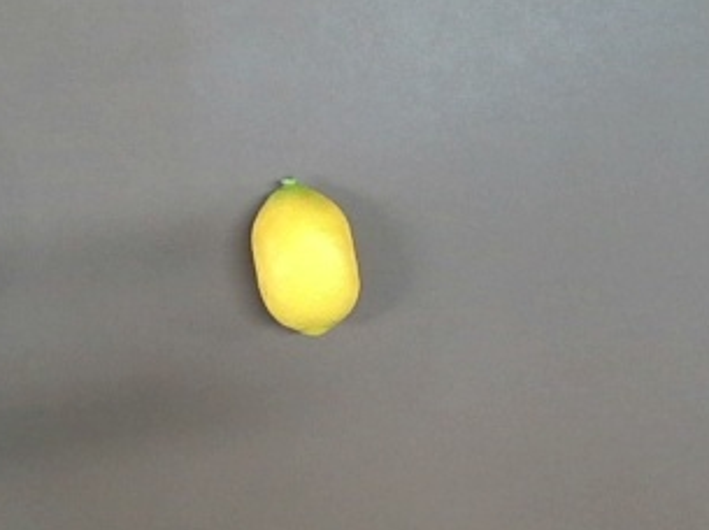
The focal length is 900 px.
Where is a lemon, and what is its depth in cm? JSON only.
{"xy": [308, 270], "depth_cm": 50.2}
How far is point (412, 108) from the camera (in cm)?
54.3
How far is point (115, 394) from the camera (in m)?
0.58
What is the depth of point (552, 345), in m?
0.57
